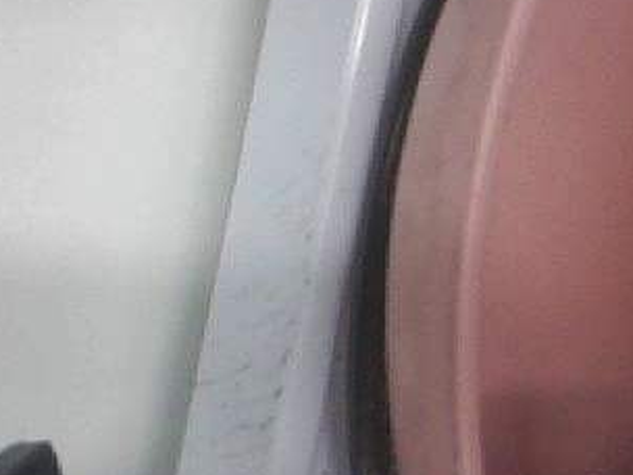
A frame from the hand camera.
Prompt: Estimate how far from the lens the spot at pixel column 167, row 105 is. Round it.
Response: 18 centimetres.

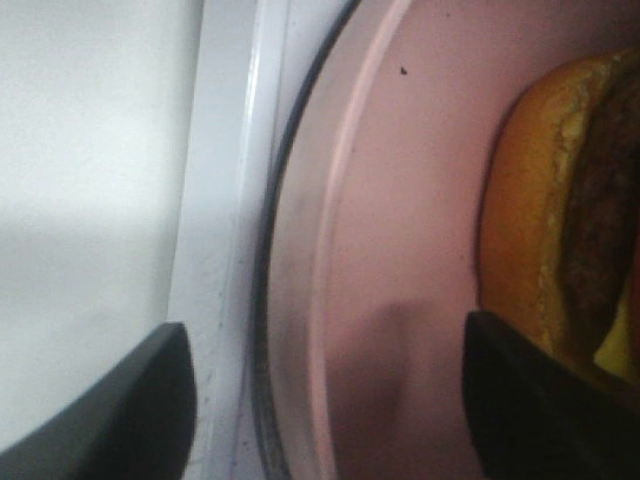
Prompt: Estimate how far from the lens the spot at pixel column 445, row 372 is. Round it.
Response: 17 centimetres.

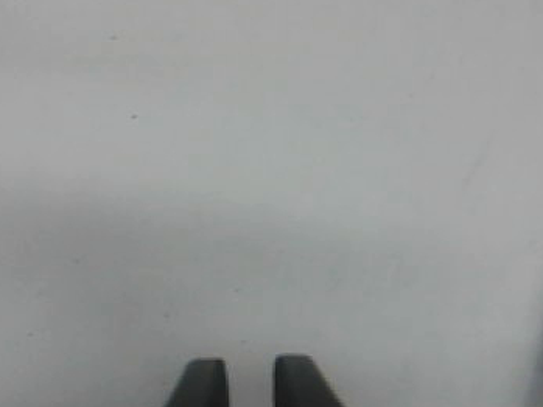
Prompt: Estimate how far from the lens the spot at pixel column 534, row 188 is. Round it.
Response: 29 centimetres.

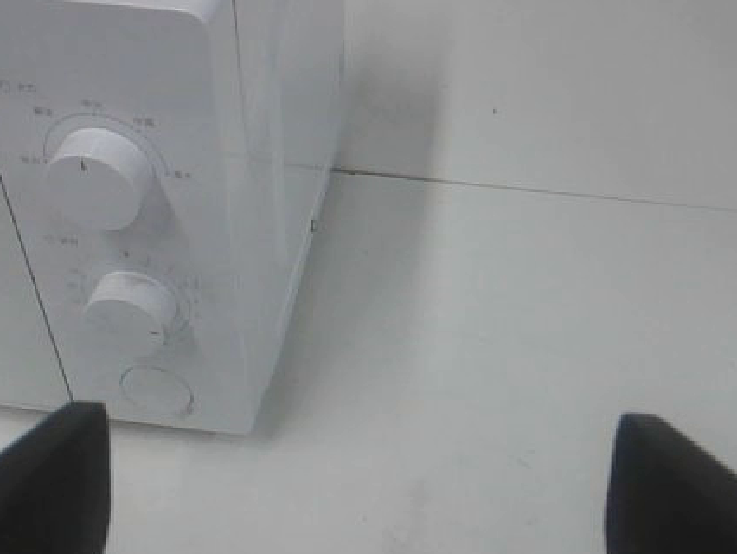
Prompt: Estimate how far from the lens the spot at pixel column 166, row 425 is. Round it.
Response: 44 centimetres.

